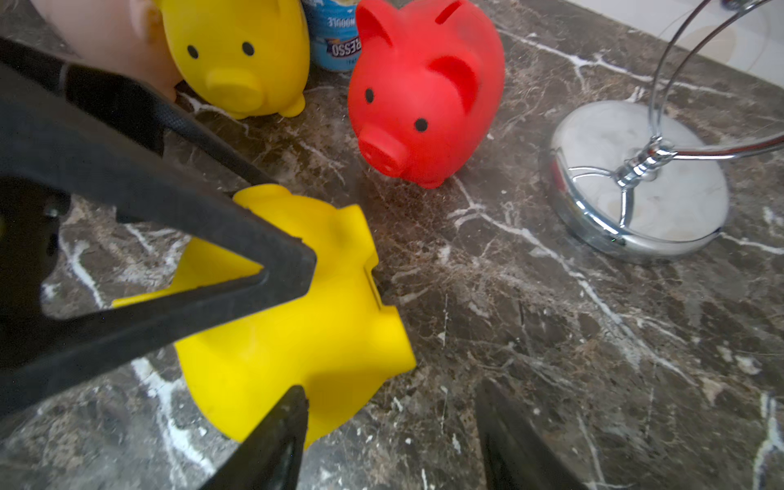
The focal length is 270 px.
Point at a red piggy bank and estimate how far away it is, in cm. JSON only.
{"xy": [426, 87], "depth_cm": 15.3}
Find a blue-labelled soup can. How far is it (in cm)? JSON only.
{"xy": [336, 45], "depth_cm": 25.9}
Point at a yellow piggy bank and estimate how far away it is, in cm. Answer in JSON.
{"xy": [238, 43], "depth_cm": 18.2}
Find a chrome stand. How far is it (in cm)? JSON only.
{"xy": [641, 198], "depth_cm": 21.6}
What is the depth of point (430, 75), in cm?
15.1
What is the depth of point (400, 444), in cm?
17.1
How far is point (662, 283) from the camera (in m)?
0.214
